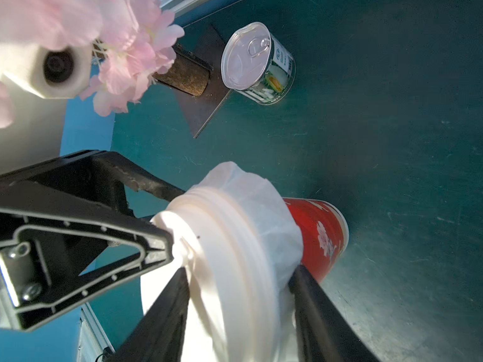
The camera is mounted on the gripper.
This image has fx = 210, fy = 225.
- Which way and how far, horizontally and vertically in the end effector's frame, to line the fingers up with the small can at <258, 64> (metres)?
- Right 0.024 metres, up 0.075 metres.
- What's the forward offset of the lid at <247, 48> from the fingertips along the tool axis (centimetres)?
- 22.6 centimetres.
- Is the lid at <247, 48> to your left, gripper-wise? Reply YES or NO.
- NO.
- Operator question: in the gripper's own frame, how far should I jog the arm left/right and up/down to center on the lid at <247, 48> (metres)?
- Right 0.012 metres, up 0.091 metres.
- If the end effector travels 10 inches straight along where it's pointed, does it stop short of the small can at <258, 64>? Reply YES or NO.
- NO.
